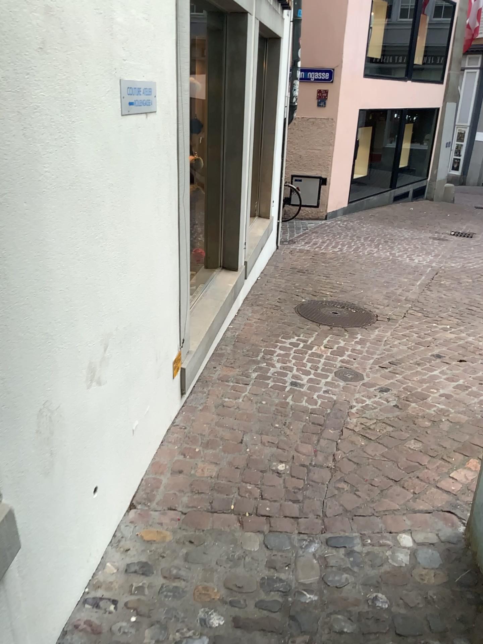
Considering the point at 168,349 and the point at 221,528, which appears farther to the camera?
the point at 168,349

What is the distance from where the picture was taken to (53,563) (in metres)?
1.59

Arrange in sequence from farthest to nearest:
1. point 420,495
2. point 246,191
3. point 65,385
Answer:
point 246,191 → point 420,495 → point 65,385

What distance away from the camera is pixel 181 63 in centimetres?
227

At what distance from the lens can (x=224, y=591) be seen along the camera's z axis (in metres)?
1.86

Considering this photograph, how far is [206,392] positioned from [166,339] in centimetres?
65

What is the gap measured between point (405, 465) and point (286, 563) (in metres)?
0.88

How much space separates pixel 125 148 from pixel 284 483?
1.60 meters

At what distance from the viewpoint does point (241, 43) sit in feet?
12.8

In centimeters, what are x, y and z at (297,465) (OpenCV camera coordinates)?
(27, 73, 260)

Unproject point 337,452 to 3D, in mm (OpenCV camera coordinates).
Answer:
(489, 697, 2705)

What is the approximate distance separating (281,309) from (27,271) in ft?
11.9

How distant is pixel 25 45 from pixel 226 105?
3.13 m

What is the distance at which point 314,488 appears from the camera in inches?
96.0

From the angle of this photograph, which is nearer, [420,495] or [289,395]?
[420,495]

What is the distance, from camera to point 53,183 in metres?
1.34

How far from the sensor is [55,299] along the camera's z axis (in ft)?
4.66

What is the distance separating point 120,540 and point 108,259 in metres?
1.08

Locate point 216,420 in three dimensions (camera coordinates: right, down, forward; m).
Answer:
(-0.13, 0.58, 2.92)

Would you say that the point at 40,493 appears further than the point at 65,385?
No

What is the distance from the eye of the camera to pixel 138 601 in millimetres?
1776

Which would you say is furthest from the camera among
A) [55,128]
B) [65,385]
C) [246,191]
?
[246,191]

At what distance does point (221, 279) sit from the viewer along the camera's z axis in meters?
4.32
